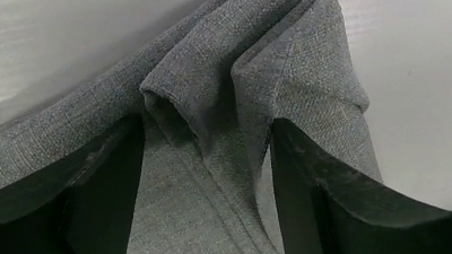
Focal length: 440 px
lateral correction for the thin grey cloth napkin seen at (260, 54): Right 2 cm
